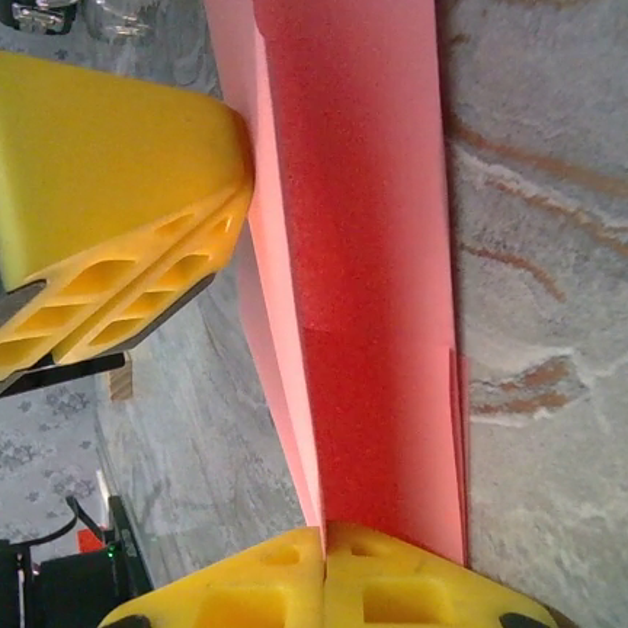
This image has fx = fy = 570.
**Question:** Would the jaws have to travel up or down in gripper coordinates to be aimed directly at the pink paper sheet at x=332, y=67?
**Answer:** up

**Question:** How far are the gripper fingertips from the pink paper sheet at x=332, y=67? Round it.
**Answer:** 0.08m

